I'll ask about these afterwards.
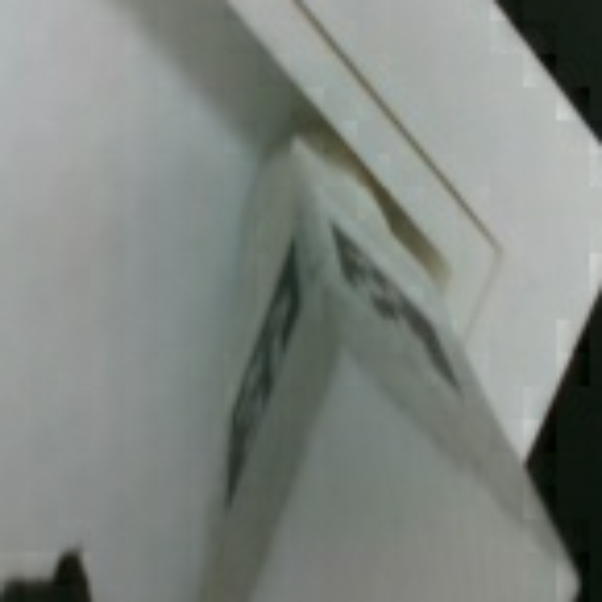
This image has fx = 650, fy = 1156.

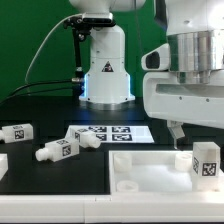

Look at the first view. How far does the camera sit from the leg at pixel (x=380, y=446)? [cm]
That's 6.3cm.
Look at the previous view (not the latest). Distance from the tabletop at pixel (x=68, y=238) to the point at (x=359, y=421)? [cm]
About 10.6cm apart.
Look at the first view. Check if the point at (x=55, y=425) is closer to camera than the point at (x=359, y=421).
No
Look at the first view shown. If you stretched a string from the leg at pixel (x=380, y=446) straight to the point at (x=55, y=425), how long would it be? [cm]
approx 11.5cm
